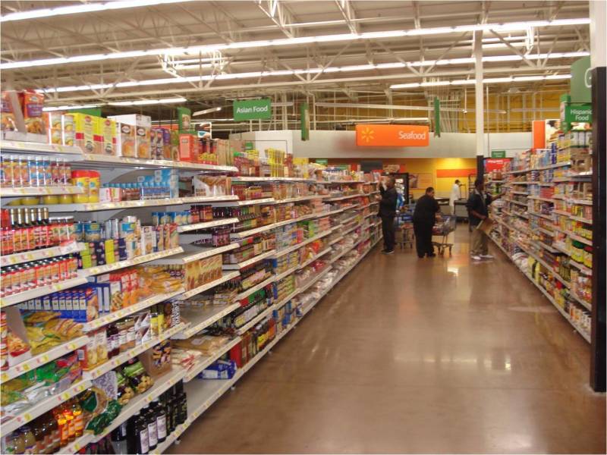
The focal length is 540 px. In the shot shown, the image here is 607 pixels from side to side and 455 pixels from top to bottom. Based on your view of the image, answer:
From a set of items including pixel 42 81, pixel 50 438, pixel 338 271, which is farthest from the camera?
pixel 42 81

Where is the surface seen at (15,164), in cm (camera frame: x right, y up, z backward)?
(-139, 30, -259)

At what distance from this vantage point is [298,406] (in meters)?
4.43

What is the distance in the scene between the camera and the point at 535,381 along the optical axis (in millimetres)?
4902

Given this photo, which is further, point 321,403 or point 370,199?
point 370,199

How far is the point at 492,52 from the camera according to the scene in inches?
697

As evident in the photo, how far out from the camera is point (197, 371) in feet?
13.7

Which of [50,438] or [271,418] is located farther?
[271,418]

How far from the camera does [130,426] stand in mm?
3379

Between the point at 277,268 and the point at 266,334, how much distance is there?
89cm

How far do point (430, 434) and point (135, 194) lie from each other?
2683mm

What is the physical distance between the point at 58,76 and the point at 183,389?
60.7ft

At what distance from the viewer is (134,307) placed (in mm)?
3381

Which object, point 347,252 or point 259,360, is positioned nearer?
point 259,360

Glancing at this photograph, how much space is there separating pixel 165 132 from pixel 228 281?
5.60 ft

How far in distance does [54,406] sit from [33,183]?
1.14 metres

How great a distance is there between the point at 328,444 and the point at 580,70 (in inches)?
188

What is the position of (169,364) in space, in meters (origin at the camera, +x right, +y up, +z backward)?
(-0.98, -1.01, -3.94)

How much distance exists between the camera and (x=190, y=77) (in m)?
17.3

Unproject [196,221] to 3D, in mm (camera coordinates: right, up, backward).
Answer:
(-892, 54, -4453)

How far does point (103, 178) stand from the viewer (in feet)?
13.1

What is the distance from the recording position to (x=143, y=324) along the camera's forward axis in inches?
141

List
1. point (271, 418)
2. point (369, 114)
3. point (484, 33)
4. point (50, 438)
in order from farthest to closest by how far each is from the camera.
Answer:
point (369, 114) > point (484, 33) > point (271, 418) > point (50, 438)
